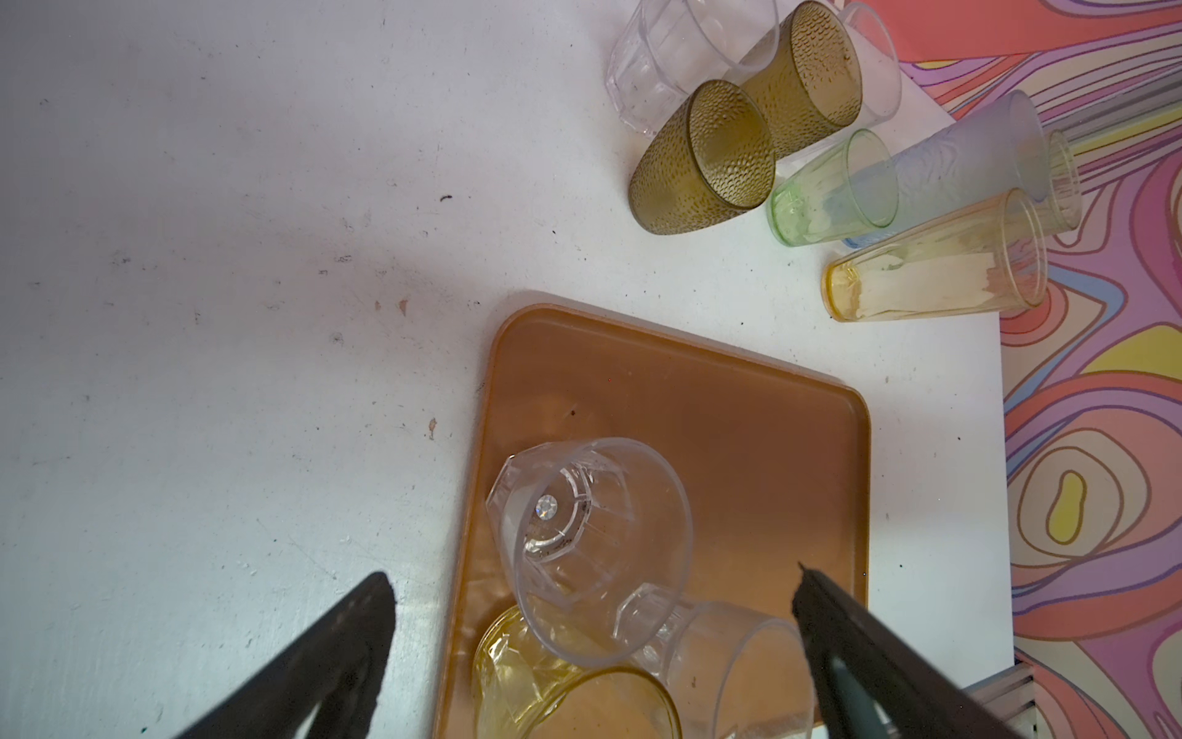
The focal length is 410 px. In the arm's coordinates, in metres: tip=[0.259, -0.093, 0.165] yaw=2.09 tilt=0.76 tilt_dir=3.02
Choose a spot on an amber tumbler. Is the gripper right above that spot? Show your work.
Amber tumbler: at (703, 175)
Spot straight below the gripper: (450, 493)
Error right in the image: about 0.118 m
Error up in the image: about 0.165 m
Image right, in the arm's axes = (cos(yaw), sin(yaw)) = (cos(2.09), sin(2.09)) = (-0.496, 0.868)
Image up, in the arm's axes = (-sin(yaw), cos(yaw)) = (-0.868, -0.496)
Move = error right * image right + error up * image up = 0.118 * (-0.496, 0.868) + 0.165 * (-0.868, -0.496) = (-0.202, 0.021) m
Target = tip + move = (0.259, -0.093) + (-0.202, 0.021) = (0.057, -0.072) m
Length of the move = sqrt((-0.202)^2 + 0.021^2) = 0.203 m
Lined up (within 0.02 m)? 0.203 >= 0.02, so no
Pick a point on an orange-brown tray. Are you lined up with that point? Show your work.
Orange-brown tray: at (761, 432)
Spot straight below the gripper: (450, 493)
Error right in the image: about 0.249 m
Error up in the image: about 0.025 m
Image right, in the arm's axes = (cos(yaw), sin(yaw)) = (cos(2.09), sin(2.09)) = (-0.496, 0.868)
Image up, in the arm's axes = (-sin(yaw), cos(yaw)) = (-0.868, -0.496)
Move = error right * image right + error up * image up = 0.249 * (-0.496, 0.868) + 0.025 * (-0.868, -0.496) = (-0.145, 0.204) m
Target = tip + move = (0.259, -0.093) + (-0.145, 0.204) = (0.114, 0.111) m
Length of the move = sqrt((-0.145)^2 + 0.204^2) = 0.250 m
Lined up (within 0.02 m)? 0.250 >= 0.02, so no
